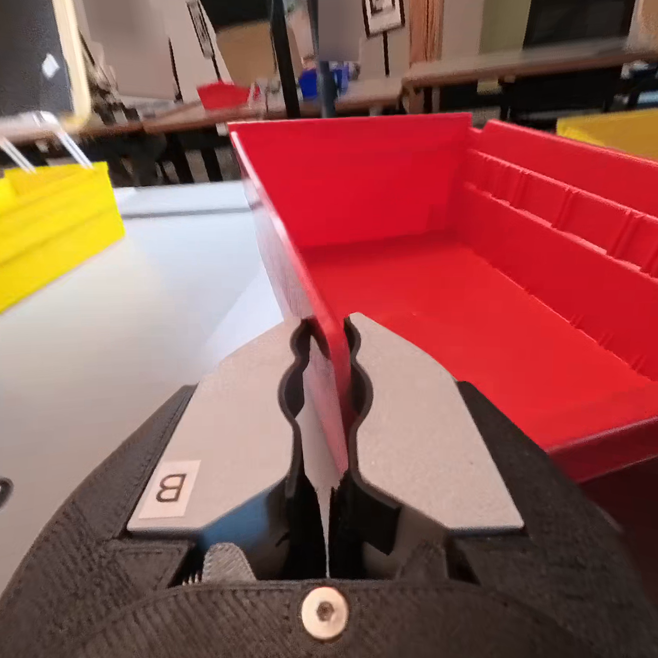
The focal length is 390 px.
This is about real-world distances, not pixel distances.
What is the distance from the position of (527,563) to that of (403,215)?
35.1 cm

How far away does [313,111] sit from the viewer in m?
1.67

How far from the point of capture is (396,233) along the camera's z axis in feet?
1.25

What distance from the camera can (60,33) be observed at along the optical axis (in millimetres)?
638

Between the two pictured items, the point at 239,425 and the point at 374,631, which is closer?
the point at 374,631

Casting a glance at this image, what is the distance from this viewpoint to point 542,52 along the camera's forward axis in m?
1.67

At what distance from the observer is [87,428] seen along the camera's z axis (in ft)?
0.95

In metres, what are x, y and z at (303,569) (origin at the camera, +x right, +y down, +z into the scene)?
(-0.013, 0.120, 0.186)

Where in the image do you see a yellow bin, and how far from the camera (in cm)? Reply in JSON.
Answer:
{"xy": [17, 230], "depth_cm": 47.0}

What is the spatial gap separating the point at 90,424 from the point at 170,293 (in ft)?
0.64

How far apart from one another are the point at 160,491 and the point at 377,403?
0.05m

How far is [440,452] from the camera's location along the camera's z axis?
0.07 meters

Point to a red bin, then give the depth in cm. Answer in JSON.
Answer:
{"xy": [491, 310], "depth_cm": 28.2}

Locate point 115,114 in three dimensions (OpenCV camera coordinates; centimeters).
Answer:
(-109.1, -108.7, 202.9)

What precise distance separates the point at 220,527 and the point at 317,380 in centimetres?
10.0

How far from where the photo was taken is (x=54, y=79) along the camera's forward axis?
657mm

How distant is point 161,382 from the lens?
322mm

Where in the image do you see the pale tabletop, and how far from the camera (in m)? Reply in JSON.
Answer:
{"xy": [92, 360], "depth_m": 0.361}
